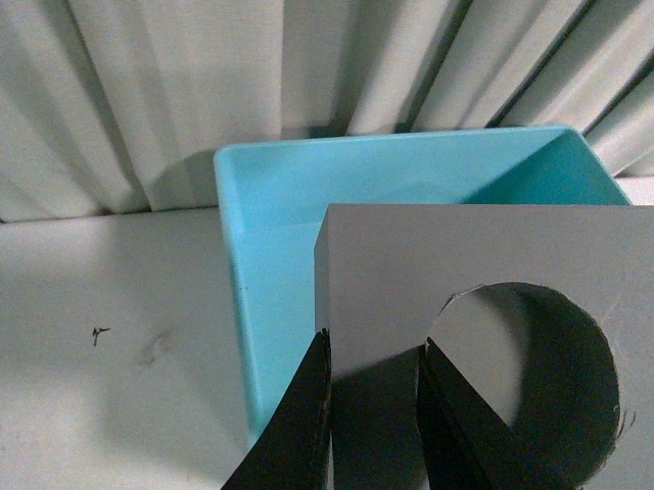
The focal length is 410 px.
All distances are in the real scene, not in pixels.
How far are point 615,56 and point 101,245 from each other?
436 millimetres

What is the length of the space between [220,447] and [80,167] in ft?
0.750

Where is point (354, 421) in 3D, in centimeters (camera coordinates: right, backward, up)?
(0.6, -8.7, -3.6)

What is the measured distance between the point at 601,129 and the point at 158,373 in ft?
1.495

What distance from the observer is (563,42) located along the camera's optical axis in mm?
299

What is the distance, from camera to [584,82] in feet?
1.050

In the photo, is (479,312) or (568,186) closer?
(479,312)

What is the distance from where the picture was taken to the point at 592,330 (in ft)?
0.329

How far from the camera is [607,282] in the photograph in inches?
3.93

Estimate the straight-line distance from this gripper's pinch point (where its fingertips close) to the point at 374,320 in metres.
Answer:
0.012

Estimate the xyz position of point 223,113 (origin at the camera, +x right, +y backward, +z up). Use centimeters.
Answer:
(-7.0, -27.7, 9.3)

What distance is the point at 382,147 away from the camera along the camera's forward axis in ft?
1.070

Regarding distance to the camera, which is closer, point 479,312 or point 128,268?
point 479,312

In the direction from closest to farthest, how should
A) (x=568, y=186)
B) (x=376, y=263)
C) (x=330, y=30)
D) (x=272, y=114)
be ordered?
(x=376, y=263) < (x=330, y=30) < (x=272, y=114) < (x=568, y=186)

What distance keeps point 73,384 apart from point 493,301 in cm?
30.1

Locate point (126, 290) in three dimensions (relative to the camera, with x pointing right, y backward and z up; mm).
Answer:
(-164, -332, -32)

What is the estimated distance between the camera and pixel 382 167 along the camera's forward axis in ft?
1.135

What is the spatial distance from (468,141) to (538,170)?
0.097 meters

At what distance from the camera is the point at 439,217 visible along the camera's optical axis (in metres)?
0.098

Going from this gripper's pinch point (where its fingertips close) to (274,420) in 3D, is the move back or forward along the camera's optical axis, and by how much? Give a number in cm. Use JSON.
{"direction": "back", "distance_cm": 3.2}

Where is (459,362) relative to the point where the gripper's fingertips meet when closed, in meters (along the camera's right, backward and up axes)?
(0.025, -0.004, -0.008)

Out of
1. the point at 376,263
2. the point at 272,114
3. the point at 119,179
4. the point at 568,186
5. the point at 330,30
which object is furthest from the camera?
the point at 568,186

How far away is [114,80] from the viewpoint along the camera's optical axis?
232 millimetres

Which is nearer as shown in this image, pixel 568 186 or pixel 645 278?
pixel 645 278

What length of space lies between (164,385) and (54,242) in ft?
0.531

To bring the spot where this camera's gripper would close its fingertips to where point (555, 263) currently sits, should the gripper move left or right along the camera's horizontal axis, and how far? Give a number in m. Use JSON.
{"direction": "right", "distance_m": 0.047}

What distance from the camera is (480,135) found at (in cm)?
34.0
